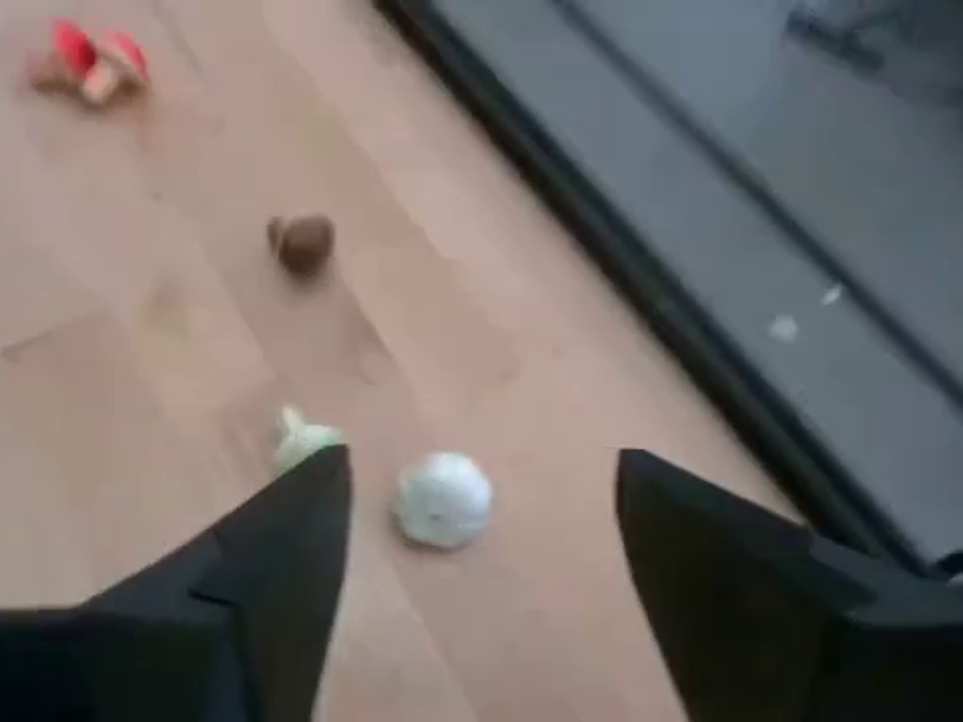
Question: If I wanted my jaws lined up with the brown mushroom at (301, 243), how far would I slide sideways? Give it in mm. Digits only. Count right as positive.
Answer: -65

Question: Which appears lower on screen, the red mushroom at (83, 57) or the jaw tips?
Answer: the jaw tips

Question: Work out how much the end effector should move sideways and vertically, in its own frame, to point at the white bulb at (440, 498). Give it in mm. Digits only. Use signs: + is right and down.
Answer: [-7, 68]

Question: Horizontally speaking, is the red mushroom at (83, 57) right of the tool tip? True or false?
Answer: false

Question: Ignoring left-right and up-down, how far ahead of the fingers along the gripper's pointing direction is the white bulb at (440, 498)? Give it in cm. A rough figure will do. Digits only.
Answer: 10

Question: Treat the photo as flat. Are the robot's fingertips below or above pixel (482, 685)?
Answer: above

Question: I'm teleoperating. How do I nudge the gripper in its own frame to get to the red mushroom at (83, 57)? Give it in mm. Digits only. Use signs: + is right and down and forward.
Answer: [-182, -86, 256]

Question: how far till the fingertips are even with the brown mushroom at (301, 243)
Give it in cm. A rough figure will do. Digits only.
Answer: 18

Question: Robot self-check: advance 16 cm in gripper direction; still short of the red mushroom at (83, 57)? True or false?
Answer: true

